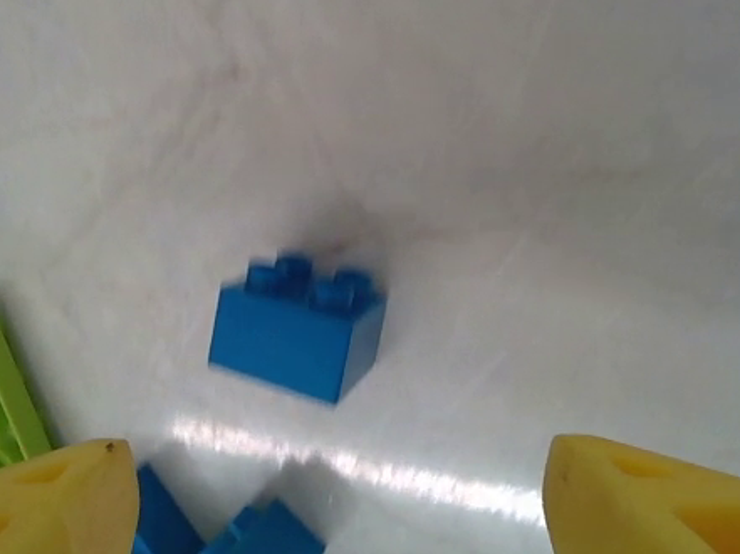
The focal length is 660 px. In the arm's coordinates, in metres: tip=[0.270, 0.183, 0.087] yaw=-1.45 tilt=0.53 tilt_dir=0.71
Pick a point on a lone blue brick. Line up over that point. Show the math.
Lone blue brick: pixel (297, 324)
Spot straight below the gripper: (429, 356)
Offset right in the picture ≈ -0.023 m
Offset up in the picture ≈ 0.013 m
Picture right, in the arm's axes = (cos(yaw), sin(yaw)) = (cos(-1.45), sin(-1.45)) = (0.121, -0.993)
Picture up, in the arm's axes = (-sin(yaw), cos(yaw)) = (0.993, 0.121)
Move = offset right × picture right + offset up × picture up = -0.023 × (0.121, -0.993) + 0.013 × (0.993, 0.121) = (0.010, 0.024) m
Target = tip + move = (0.270, 0.183) + (0.010, 0.024) = (0.280, 0.207) m
Length of the move = √(0.010² + 0.024²) = 0.026 m
Lined up before the move (within 0.02 m)? 0.026 ≥ 0.02, so no
